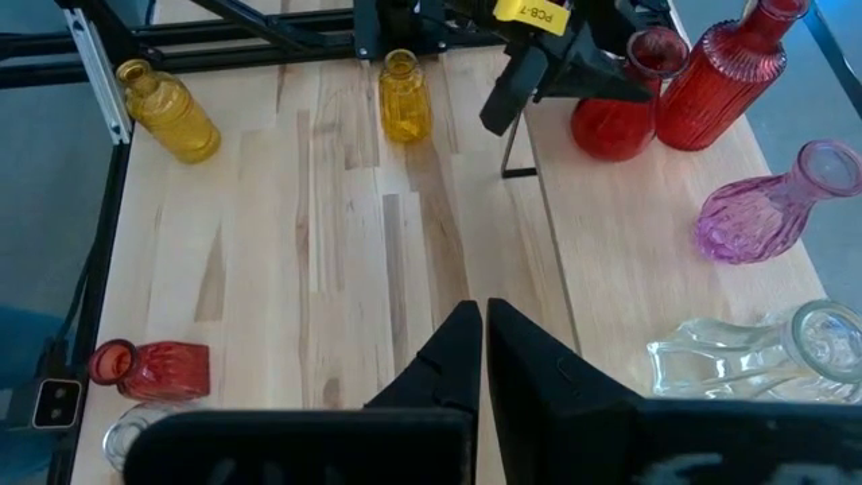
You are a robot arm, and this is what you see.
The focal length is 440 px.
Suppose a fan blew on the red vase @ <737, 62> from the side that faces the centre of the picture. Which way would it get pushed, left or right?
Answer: right
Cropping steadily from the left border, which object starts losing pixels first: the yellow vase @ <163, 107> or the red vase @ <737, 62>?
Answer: the yellow vase
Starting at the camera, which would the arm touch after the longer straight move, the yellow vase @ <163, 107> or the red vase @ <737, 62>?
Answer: the yellow vase
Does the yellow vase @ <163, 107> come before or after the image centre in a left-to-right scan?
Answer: before
